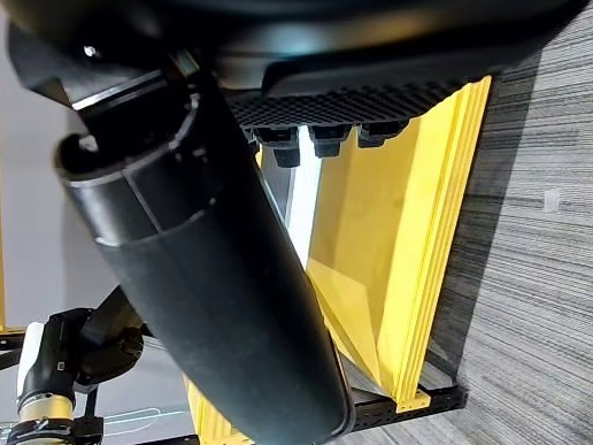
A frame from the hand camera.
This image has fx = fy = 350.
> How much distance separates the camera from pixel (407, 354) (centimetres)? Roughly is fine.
About 66 centimetres.
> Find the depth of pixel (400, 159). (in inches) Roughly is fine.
About 28 inches.
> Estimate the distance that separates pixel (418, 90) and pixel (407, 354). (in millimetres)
About 677 millimetres.
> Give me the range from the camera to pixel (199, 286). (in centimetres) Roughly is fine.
About 6 centimetres.
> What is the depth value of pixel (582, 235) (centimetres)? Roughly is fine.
About 60 centimetres.
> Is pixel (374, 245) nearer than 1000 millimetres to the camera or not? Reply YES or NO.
YES.
